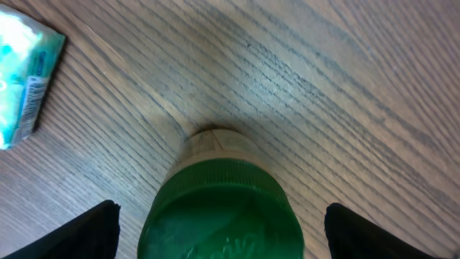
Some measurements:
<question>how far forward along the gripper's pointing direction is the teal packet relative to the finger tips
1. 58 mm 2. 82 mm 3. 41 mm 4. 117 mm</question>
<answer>1</answer>
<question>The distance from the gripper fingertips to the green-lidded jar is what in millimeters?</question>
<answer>13 mm.</answer>
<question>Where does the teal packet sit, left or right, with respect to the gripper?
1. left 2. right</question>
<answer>1</answer>
